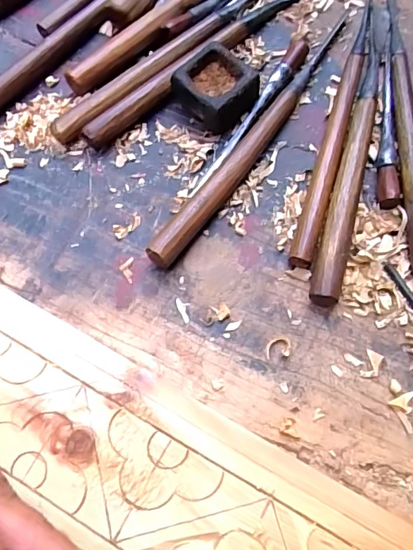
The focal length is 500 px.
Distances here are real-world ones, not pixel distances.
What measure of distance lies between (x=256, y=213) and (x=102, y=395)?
5.94 inches

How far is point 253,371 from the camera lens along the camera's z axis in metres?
0.295

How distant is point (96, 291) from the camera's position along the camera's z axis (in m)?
0.318

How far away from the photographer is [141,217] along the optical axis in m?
0.336

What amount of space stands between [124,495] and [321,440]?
109 millimetres

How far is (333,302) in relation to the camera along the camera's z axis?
301 millimetres

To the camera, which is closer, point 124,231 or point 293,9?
point 124,231

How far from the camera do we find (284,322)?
0.305 metres

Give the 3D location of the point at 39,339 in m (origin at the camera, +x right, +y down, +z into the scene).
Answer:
(-0.091, 0.035, 0.280)

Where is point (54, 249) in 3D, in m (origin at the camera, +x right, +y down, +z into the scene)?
(-0.099, -0.017, 0.330)

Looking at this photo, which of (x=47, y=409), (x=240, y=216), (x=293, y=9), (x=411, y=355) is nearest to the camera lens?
(x=47, y=409)

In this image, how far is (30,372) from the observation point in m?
0.272

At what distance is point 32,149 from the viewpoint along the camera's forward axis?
35.8 centimetres

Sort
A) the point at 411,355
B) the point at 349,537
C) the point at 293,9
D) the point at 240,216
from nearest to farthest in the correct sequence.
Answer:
the point at 349,537, the point at 411,355, the point at 240,216, the point at 293,9

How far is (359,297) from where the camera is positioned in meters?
0.306

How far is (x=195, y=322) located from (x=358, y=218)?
0.126 m

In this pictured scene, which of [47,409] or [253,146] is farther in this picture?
[253,146]

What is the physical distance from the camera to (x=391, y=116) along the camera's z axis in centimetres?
34.5

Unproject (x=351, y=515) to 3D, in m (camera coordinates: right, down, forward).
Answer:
(0.070, 0.115, 0.243)

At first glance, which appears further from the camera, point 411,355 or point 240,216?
point 240,216

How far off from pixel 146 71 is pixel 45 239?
0.143m

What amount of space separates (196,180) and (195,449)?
174mm

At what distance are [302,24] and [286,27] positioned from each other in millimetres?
13
